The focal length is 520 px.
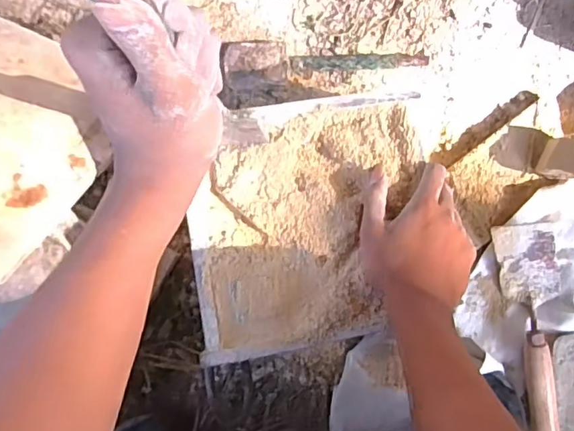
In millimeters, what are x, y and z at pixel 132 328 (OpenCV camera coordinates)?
(-81, 62, 323)

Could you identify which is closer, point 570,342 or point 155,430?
point 570,342

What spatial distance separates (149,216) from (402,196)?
25.8cm

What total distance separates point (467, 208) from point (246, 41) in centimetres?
33.4

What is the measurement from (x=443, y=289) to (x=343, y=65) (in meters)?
0.307

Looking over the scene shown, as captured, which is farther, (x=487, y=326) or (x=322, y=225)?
(x=487, y=326)

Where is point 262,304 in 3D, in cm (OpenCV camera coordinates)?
(-1.7, 8.0, 49.9)

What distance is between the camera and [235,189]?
0.503 m

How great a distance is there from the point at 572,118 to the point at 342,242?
359 millimetres

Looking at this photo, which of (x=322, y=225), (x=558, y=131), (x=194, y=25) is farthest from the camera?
(x=558, y=131)

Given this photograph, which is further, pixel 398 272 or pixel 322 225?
pixel 322 225

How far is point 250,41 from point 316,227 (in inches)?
10.81

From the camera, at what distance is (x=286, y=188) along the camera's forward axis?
1.633 feet

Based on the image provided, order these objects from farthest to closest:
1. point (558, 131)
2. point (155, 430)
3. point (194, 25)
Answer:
point (155, 430) → point (558, 131) → point (194, 25)

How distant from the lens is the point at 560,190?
56.9 cm

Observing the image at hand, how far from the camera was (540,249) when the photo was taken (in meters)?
0.550

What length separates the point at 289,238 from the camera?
1.643 feet

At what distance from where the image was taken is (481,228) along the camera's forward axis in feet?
1.937

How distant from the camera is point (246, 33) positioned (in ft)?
2.133

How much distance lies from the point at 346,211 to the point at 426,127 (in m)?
0.199

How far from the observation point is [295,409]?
24.93 inches

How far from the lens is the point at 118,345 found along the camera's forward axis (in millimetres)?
314

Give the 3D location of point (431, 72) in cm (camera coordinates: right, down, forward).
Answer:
(18.2, -18.0, 62.0)
